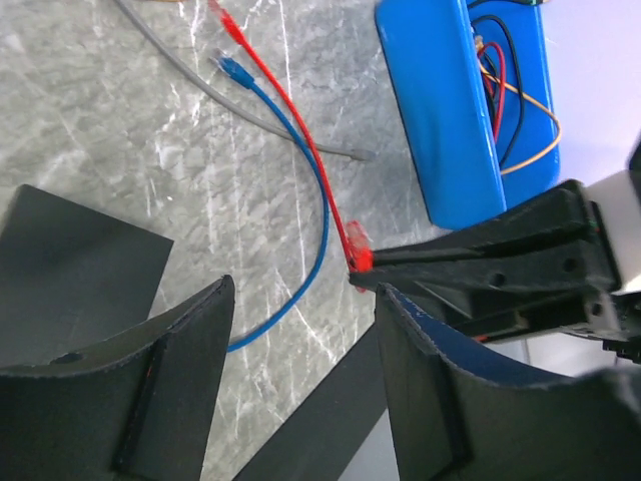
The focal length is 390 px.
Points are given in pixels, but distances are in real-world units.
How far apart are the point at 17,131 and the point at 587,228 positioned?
0.334m

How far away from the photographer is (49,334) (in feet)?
0.782

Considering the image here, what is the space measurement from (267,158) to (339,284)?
170 millimetres

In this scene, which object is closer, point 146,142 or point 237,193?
point 146,142

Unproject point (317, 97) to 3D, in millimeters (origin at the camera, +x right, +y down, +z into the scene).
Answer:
(-1, -163, 438)

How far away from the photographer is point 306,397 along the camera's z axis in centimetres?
43.0

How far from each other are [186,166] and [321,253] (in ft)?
0.572

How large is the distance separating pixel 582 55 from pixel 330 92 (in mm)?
445

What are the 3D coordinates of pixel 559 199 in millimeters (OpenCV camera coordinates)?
(122, -22, 197)

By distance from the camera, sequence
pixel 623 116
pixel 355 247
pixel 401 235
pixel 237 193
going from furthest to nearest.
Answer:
pixel 623 116
pixel 401 235
pixel 237 193
pixel 355 247

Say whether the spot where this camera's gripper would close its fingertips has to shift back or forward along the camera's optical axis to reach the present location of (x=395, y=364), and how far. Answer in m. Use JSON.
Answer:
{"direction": "back", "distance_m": 0.035}

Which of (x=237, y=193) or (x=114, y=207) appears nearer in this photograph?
(x=114, y=207)

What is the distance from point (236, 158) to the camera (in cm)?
36.4

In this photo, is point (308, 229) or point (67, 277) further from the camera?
point (308, 229)

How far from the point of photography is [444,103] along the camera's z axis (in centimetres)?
49.2

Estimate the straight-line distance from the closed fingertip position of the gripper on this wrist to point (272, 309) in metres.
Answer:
0.254

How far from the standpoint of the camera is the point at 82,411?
0.057 meters

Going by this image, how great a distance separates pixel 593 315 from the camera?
0.612 feet

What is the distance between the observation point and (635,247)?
182mm

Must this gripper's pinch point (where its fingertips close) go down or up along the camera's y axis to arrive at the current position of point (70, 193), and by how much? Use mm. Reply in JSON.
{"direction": "up", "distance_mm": 52}

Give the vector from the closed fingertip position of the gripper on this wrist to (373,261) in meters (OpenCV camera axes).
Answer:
(0.036, -0.008, 0.070)

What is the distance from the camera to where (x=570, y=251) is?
184mm

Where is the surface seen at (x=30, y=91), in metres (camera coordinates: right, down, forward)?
(-0.187, -0.098, 0.251)

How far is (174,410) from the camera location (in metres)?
0.092

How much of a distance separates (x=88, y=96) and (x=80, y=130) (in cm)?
2.6

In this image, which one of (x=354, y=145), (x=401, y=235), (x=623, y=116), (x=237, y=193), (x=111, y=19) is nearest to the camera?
(x=111, y=19)
